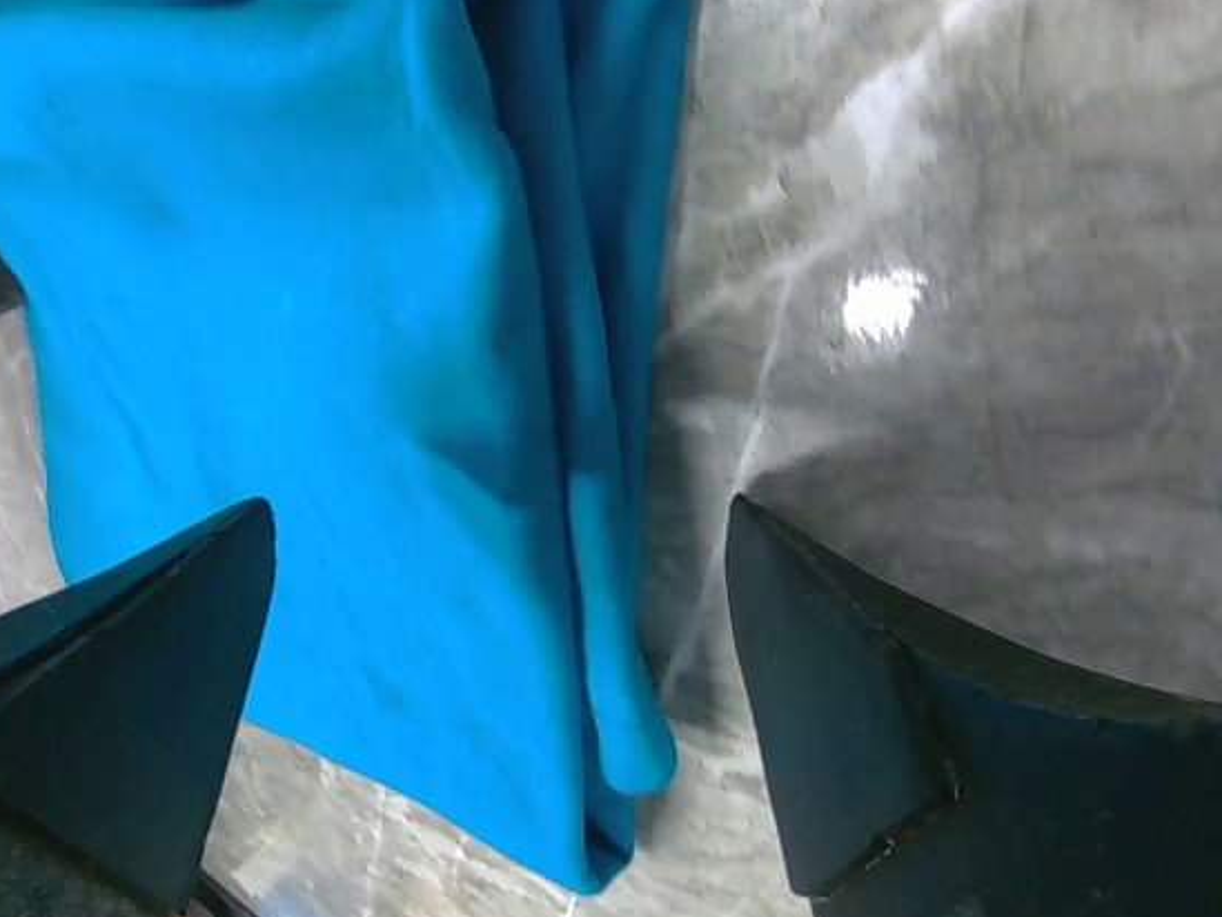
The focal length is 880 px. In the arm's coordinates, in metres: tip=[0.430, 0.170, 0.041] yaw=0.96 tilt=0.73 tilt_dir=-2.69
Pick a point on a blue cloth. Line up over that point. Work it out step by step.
Blue cloth: at (310, 154)
Where the gripper would land: (496, 520)
Error right in the picture ~ -0.031 m
Error up in the picture ~ 0.058 m
Picture right, in the arm's axes = (cos(yaw), sin(yaw)) = (cos(0.96), sin(0.96)) = (0.574, 0.819)
Picture up, in the arm's axes = (-sin(yaw), cos(yaw)) = (-0.819, 0.574)
Move = error right * picture right + error up * picture up = -0.031 * (0.574, 0.819) + 0.058 * (-0.819, 0.574) = (-0.065, 0.008) m
Goal = tip + move = (0.430, 0.170) + (-0.065, 0.008) = (0.365, 0.178) m
Distance to move = sqrt((-0.065)**2 + 0.008**2) = 0.065 m
Lined up before moving (within 0.02 m)? 0.065 >= 0.02, so no
